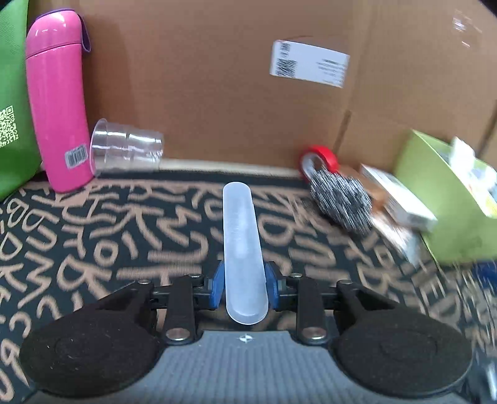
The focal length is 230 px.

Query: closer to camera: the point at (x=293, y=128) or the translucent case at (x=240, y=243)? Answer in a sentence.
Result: The translucent case at (x=240, y=243) is closest.
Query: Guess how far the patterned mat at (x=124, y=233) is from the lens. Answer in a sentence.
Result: The camera is 18 cm from the patterned mat at (x=124, y=233).
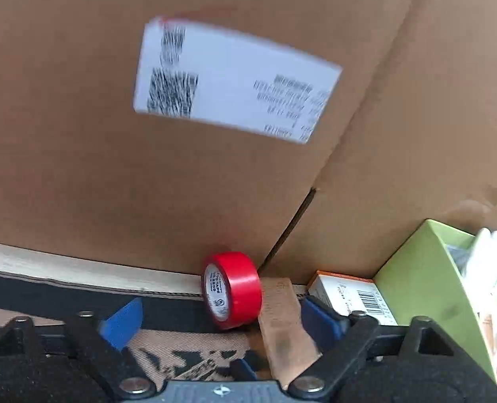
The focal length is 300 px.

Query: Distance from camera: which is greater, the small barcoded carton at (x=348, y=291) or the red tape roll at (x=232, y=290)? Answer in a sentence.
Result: I think the small barcoded carton.
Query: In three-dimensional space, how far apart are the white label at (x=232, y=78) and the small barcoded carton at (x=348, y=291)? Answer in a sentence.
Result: I'd say 18 cm.
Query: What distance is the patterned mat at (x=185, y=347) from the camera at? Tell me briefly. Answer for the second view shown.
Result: Depth: 16 cm.
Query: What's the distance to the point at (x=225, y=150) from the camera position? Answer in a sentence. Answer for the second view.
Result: The depth is 14 cm.
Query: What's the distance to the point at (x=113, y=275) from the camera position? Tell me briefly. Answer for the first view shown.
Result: Somewhere near 15 cm.
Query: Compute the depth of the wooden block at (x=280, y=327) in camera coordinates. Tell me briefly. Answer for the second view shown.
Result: 17 cm, roughly.
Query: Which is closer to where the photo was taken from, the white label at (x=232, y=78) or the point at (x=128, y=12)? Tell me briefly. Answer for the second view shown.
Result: The point at (x=128, y=12), by the look of it.
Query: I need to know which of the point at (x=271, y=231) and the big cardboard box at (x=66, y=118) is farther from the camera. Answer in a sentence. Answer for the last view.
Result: The point at (x=271, y=231) is more distant.
